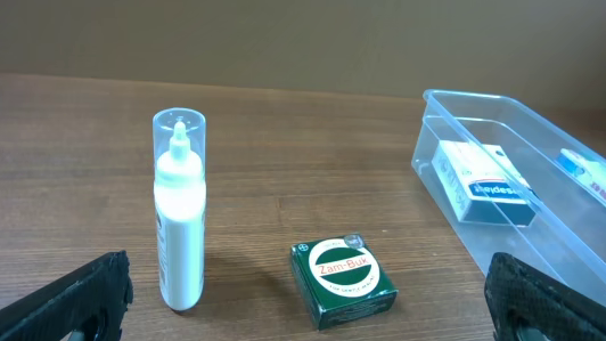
Q: Would the green Zam-Buk box at (349,292) make it through a 100 millimetres-wide passage? True or false?
A: true
Q: What's the grasp width for the white calamine lotion bottle at (179,123)? (Unit: mm) Number only.
A: 27
Q: Based on this photo, what's the distance between the white calamine lotion bottle at (179,123) and the green Zam-Buk box at (349,292)? (Unit: mm) Number only.
A: 168
